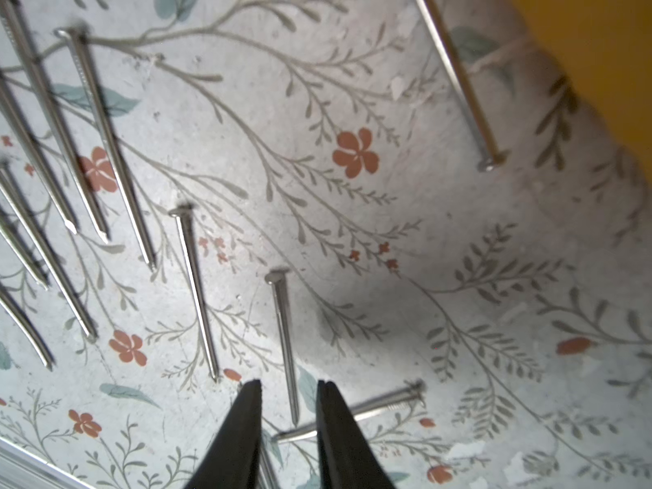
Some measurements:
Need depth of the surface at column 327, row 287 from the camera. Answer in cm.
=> Depth: 10.4 cm.
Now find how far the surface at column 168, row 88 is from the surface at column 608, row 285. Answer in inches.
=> 6.1 in
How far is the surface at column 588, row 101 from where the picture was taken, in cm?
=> The camera is 8.2 cm from the surface at column 588, row 101.
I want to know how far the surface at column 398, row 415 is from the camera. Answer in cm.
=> Its depth is about 12.7 cm.
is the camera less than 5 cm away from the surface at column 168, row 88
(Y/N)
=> N
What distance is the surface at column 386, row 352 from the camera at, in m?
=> Somewhere near 0.114 m.
